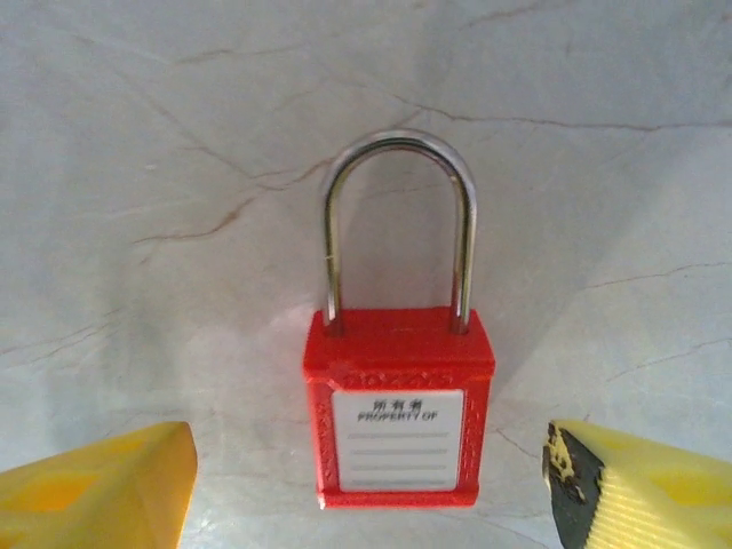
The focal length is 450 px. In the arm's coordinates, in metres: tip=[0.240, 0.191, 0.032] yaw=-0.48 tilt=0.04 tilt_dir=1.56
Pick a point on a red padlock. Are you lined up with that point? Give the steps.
Red padlock: pixel (398, 418)
Where the gripper would land: (367, 430)
Offset right in the picture ~ 0.006 m
Offset up in the picture ~ 0.003 m
Picture right, in the arm's axes = (cos(yaw), sin(yaw)) = (cos(-0.48), sin(-0.48)) = (0.887, -0.462)
Picture up, in the arm's axes = (-sin(yaw), cos(yaw)) = (0.462, 0.887)
Move = offset right * picture right + offset up * picture up = 0.006 * (0.887, -0.462) + 0.003 * (0.462, 0.887) = (0.007, 0.000) m
New position = tip + move = (0.240, 0.191) + (0.007, 0.000) = (0.247, 0.191) m
Distance to move = sqrt(0.007**2 + 0.000**2) = 0.007 m
Lined up (within 0.02 m)? 0.007 < 0.02, so yes
